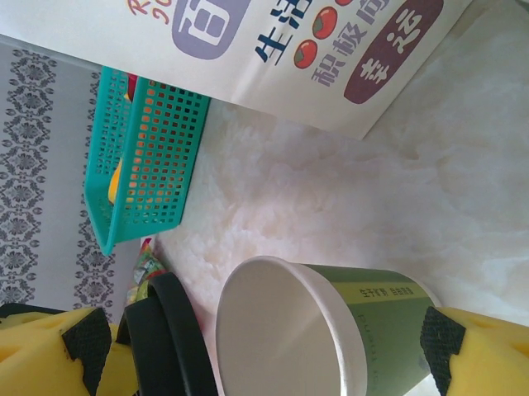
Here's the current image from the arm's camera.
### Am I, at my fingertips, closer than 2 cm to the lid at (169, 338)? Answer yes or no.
no

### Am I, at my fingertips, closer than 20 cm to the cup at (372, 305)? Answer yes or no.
yes

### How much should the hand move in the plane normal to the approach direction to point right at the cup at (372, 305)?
right 4.6 cm, down 2.9 cm

